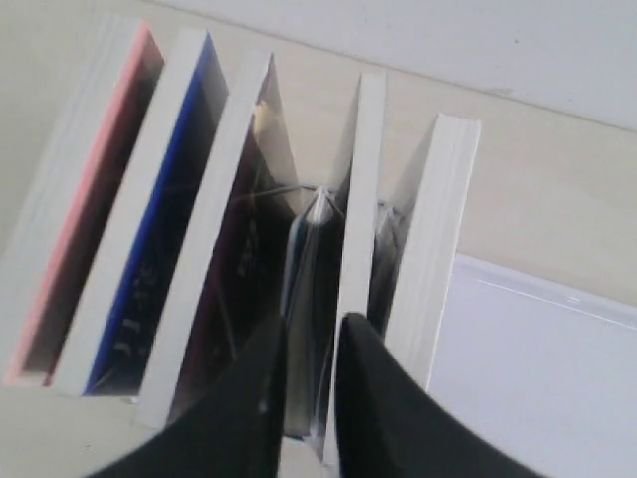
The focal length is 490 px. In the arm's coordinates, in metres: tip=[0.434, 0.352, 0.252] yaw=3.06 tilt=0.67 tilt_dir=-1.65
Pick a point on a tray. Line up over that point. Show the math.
Tray: at (537, 368)
Spot straight below the gripper: (309, 369)
Error right in the image ≈ 0.167 m
Error up in the image ≈ 0.003 m
Image right, in the arm's axes = (cos(yaw), sin(yaw)) = (cos(3.06), sin(3.06)) = (-0.997, 0.082)
Image up, in the arm's axes = (-sin(yaw), cos(yaw)) = (-0.082, -0.997)
Move = error right × image right + error up × image up = 0.167 × (-0.997, 0.082) + 0.003 × (-0.082, -0.997) = (-0.167, 0.011) m
Goal = tip + move = (0.434, 0.352) + (-0.167, 0.011) = (0.267, 0.363) m
Distance to move = √((-0.167)² + 0.011²) = 0.167 m
Already lined up (within 0.02 m)? 0.167 ≥ 0.02, so no
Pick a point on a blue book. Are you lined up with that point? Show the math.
Blue book: at (160, 215)
Spot straight below the gripper: (309, 369)
Error right in the image ≈ -0.060 m
Error up in the image ≈ 0.053 m
Image right, in the arm's axes = (cos(yaw), sin(yaw)) = (cos(3.06), sin(3.06)) = (-0.997, 0.082)
Image up, in the arm's axes = (-sin(yaw), cos(yaw)) = (-0.082, -0.997)
Move = error right × image right + error up × image up = -0.060 × (-0.997, 0.082) + 0.053 × (-0.082, -0.997) = (0.055, -0.058) m
Goal = tip + move = (0.434, 0.352) + (0.055, -0.058) = (0.489, 0.294) m
Distance to move = √(0.055² + (-0.058)²) = 0.080 m
Lined up (within 0.02 m)? 0.080 ≥ 0.02, so no
